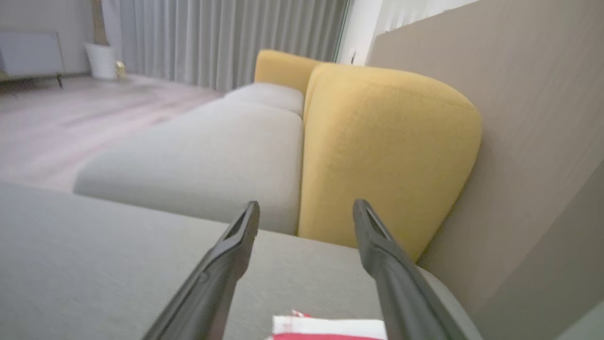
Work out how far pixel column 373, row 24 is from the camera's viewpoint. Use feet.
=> 4.9
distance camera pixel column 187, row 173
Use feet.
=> 1.9
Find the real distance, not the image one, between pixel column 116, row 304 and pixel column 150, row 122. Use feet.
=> 6.4
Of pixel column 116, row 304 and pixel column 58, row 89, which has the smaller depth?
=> pixel column 116, row 304
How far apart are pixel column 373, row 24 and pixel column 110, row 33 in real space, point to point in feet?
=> 11.0
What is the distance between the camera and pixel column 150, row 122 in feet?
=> 5.9
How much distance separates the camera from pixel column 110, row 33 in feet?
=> 9.4
